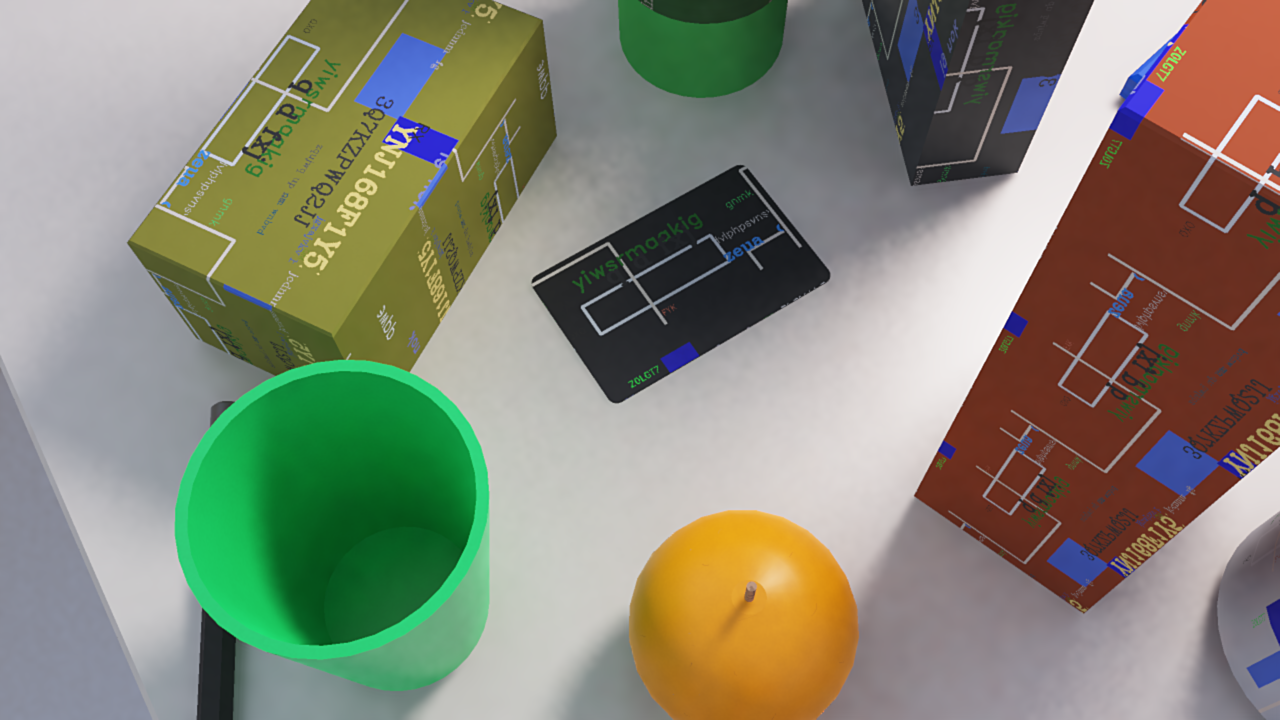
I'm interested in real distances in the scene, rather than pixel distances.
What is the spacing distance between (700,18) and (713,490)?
0.503 feet

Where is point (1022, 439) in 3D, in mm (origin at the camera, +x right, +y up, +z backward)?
(96, -20, -327)

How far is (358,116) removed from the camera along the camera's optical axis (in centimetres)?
38.5

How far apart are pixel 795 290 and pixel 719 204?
1.62 inches

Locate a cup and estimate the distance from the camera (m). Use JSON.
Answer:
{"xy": [342, 524], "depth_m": 0.378}

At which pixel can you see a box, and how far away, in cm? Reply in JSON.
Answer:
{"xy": [354, 181], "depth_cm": 37.5}

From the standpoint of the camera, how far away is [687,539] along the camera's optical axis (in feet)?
1.13

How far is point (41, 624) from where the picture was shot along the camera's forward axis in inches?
43.34

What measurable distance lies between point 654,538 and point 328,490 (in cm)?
9.8

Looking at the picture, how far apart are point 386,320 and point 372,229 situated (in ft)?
0.10

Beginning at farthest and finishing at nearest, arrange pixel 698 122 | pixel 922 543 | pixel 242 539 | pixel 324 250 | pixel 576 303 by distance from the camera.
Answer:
pixel 698 122 → pixel 576 303 → pixel 922 543 → pixel 324 250 → pixel 242 539

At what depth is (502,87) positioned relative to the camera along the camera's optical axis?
39.3 centimetres

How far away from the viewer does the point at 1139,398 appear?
280 millimetres

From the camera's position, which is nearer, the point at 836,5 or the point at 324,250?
the point at 324,250

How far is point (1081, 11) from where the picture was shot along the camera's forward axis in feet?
1.22

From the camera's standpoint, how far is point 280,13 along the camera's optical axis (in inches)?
18.98

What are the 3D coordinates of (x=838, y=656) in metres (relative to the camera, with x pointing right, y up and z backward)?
(0.051, -0.076, -0.334)

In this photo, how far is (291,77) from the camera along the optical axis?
392 mm

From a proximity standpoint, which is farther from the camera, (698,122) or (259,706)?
(698,122)
